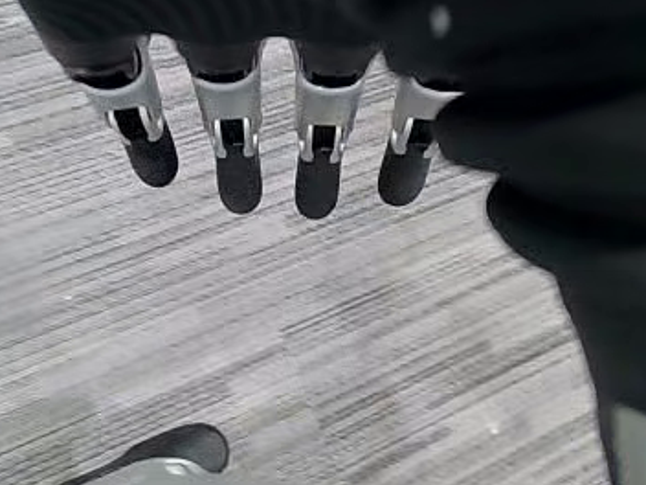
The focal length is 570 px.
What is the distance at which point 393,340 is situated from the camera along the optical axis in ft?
2.11

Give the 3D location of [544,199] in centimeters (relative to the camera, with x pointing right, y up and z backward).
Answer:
(2.3, 0.4, -6.3)

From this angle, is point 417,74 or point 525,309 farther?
point 525,309

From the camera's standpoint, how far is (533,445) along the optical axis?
2.191 feet

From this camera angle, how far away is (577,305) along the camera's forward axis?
6.6 centimetres

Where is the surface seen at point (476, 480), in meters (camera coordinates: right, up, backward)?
(0.171, -0.266, -0.638)

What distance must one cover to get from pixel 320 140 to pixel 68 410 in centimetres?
48.5

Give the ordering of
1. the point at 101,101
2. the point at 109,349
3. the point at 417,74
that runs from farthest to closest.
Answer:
the point at 109,349
the point at 101,101
the point at 417,74

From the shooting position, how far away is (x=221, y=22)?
8.8 centimetres

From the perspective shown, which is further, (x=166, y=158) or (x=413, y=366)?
(x=413, y=366)

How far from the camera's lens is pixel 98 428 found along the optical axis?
1.794 feet

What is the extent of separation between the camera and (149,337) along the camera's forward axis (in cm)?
57.5

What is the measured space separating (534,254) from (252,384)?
0.55 meters

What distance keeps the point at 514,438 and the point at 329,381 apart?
230mm

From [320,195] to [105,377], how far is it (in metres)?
0.44

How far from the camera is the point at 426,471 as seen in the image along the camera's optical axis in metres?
0.62

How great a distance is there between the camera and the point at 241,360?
23.37 inches

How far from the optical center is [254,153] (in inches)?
7.22

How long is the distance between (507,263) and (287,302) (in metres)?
0.28

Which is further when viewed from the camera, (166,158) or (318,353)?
(318,353)

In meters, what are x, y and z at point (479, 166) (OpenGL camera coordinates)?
(0.019, 0.009, -0.071)

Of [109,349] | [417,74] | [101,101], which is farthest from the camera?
[109,349]

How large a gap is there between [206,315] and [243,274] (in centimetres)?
5.8
